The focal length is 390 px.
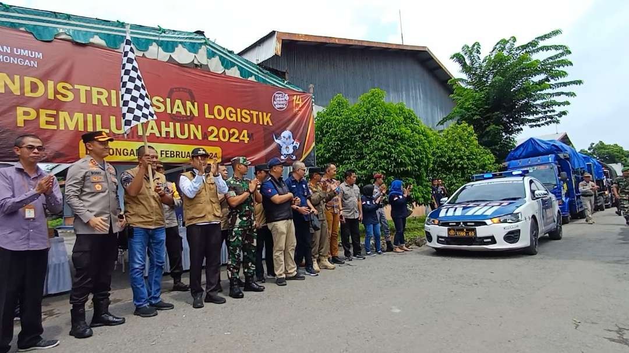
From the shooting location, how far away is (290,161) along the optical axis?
27.1ft

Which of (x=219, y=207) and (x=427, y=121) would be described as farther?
(x=427, y=121)

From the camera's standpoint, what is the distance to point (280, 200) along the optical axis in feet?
18.7

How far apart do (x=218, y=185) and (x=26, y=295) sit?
2169 mm

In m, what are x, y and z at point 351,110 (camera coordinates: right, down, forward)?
(1.06, -1.89, 11.32)

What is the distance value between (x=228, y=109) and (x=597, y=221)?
43.7 feet

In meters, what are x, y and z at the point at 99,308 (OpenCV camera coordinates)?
(-2.26, 1.39, 4.16)

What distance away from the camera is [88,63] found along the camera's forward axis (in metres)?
5.67

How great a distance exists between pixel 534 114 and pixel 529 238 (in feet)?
50.3

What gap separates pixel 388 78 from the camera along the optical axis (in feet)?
64.8

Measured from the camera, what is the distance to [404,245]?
353 inches

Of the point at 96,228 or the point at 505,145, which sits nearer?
the point at 96,228

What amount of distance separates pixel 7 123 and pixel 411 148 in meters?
8.91

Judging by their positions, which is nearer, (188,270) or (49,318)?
(49,318)

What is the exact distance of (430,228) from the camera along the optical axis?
7852 millimetres

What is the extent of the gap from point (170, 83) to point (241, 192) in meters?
2.64

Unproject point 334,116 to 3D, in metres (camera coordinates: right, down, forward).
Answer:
(0.56, -1.73, 11.41)

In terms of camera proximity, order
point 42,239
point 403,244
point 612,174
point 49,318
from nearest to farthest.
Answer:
point 42,239
point 49,318
point 403,244
point 612,174

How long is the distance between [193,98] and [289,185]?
2.30 metres

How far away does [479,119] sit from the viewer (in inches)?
808

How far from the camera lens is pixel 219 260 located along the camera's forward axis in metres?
4.96

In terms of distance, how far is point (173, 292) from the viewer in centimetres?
568

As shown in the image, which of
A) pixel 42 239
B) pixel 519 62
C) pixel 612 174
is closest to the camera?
pixel 42 239
